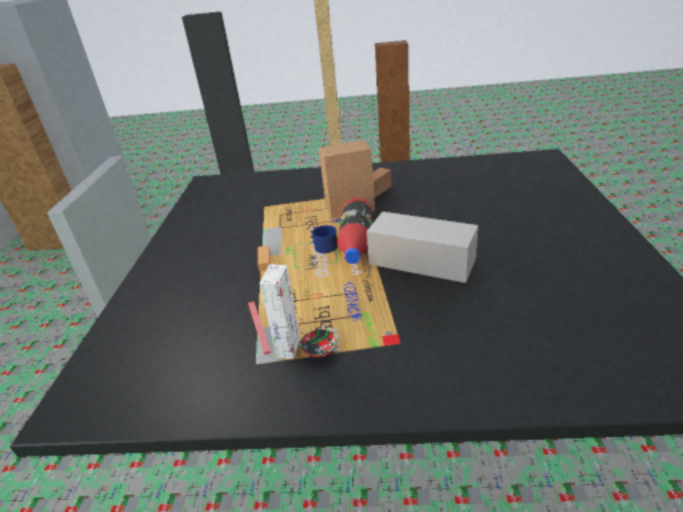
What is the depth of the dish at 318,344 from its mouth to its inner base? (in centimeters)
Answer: Around 1.1 cm.
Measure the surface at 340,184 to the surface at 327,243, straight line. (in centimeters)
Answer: Around 17.3 cm.
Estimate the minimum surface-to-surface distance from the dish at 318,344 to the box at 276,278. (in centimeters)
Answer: Around 0.7 cm.
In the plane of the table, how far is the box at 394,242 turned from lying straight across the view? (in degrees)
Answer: Around 26°.
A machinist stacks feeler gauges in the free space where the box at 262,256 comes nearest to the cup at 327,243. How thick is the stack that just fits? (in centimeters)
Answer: Around 9.7 cm.
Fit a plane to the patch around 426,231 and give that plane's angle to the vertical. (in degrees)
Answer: Around 90°.
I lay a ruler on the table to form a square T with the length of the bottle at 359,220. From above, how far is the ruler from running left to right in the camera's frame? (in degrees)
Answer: Around 8°.
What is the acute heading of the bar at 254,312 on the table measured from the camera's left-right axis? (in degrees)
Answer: Around 70°.
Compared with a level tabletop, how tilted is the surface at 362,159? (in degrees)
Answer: Around 90°.
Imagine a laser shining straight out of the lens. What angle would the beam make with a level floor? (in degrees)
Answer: Around 33°.
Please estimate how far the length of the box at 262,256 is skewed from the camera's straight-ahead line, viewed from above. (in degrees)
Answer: Around 4°.
